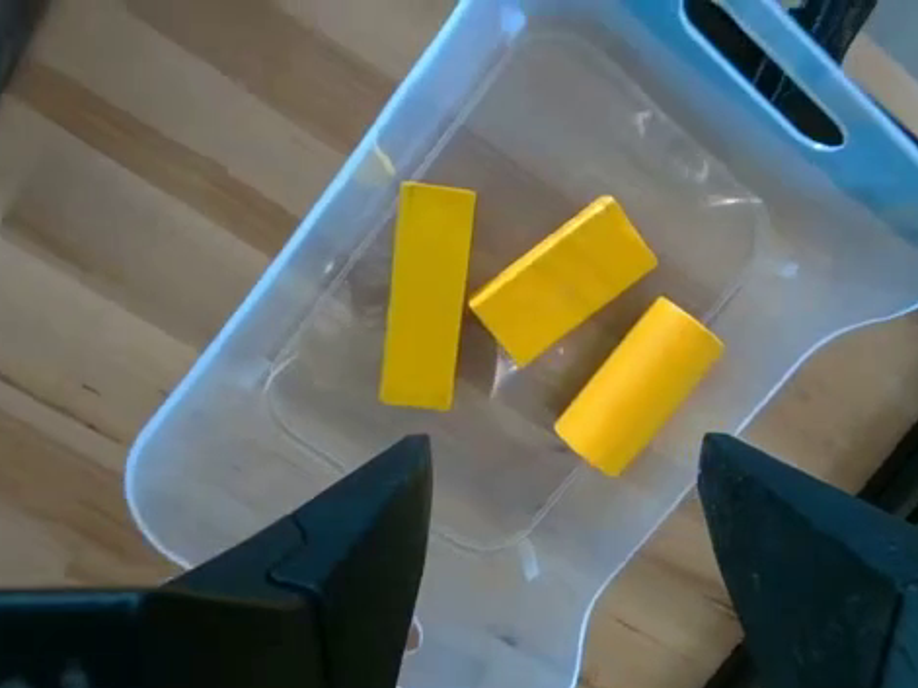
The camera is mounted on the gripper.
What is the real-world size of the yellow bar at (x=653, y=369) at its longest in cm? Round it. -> My estimate is 6 cm.
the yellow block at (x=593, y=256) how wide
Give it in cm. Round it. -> I'd say 3 cm.
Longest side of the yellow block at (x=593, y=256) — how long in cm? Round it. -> Approximately 6 cm.
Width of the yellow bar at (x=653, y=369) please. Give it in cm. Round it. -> About 3 cm across.
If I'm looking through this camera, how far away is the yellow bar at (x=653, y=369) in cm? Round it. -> Around 22 cm.
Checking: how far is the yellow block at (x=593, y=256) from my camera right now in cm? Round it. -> Approximately 22 cm.
